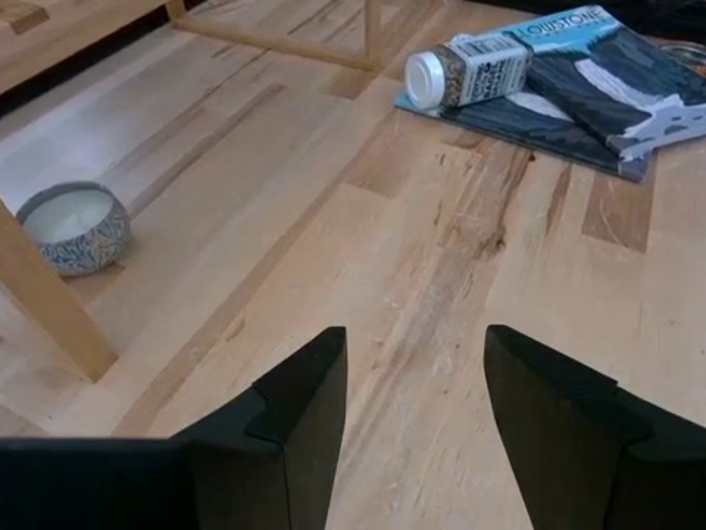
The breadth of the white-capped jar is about 2in.
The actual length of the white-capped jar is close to 4in.
